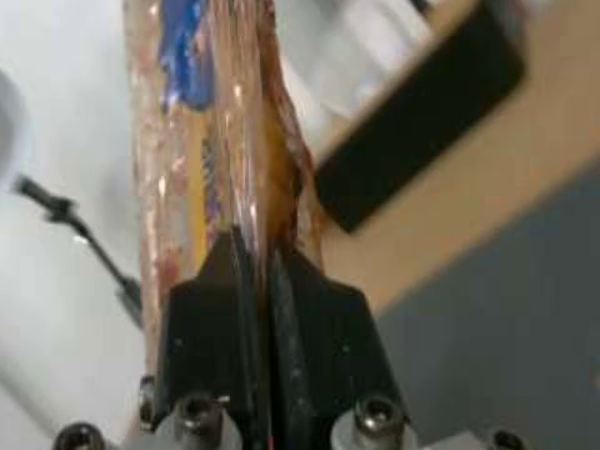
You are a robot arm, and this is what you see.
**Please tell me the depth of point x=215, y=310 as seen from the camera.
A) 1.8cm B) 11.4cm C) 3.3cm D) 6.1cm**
B

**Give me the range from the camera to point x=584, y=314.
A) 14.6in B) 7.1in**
A

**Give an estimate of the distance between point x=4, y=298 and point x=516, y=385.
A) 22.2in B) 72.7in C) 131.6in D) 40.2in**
D

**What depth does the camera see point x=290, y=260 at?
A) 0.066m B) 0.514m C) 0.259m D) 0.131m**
D

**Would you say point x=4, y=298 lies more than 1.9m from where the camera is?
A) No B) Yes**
A

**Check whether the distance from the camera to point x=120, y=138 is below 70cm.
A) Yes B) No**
B

